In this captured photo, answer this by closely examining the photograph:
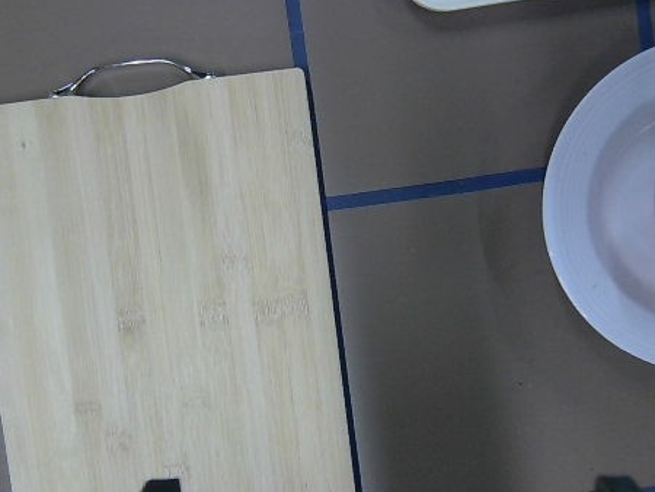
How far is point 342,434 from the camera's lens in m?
0.475

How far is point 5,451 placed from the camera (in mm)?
491

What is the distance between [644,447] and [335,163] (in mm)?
303

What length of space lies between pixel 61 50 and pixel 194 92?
0.100 m

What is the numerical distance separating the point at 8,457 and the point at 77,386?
0.240 feet

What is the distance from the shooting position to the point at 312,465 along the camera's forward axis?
1.562ft

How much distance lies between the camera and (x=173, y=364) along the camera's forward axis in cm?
47.4

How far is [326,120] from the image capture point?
478 millimetres

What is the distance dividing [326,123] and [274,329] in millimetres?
150

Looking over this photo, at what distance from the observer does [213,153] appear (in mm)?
470

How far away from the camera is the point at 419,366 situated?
0.485 meters

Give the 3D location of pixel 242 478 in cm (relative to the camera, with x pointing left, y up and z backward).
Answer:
(6.0, -16.5, -47.7)

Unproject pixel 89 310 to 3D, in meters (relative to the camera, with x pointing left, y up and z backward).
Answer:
(0.167, -0.046, -0.474)

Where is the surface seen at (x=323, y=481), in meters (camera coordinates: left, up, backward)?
(0.003, -0.167, -0.476)

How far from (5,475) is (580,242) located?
1.450 feet

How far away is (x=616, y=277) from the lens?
467 millimetres

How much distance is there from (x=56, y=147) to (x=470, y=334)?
32.1cm

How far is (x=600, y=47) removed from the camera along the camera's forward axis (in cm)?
47.6
